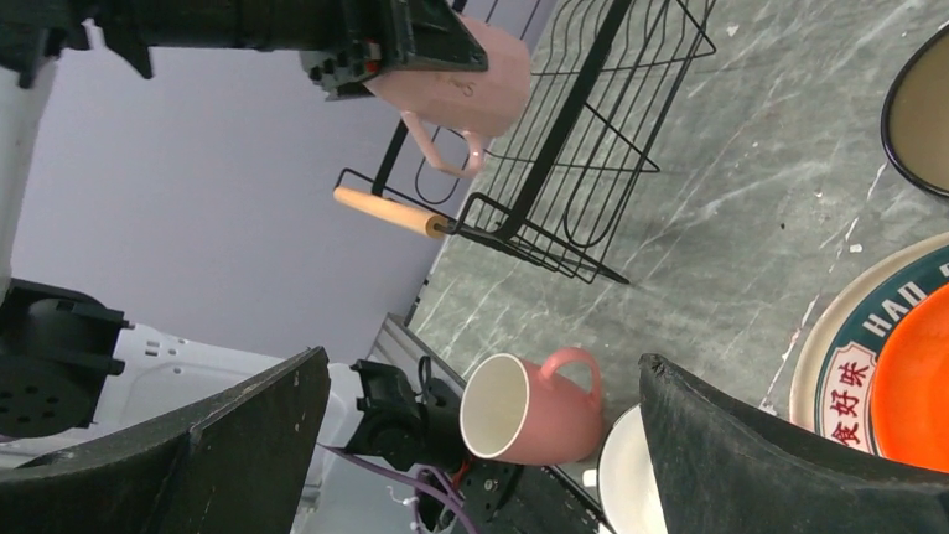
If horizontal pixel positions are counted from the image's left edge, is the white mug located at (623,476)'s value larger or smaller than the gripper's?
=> Larger
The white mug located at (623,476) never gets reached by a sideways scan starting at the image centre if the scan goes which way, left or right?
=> Left
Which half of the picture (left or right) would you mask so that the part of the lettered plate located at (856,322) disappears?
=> Right
